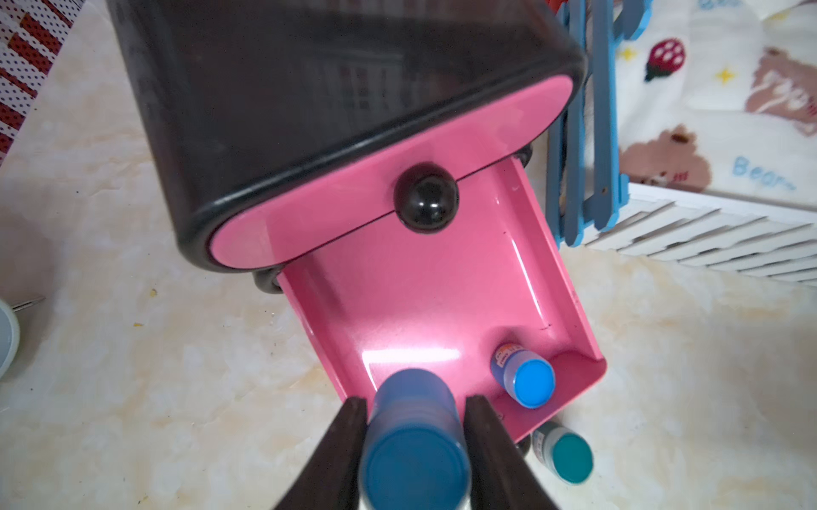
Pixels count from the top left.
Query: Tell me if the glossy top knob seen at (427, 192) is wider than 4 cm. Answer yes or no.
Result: No.
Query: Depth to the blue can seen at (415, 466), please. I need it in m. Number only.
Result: 0.070
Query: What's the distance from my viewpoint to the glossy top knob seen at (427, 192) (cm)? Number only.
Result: 12.1
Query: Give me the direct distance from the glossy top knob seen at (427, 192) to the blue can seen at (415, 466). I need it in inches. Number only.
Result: 3.5
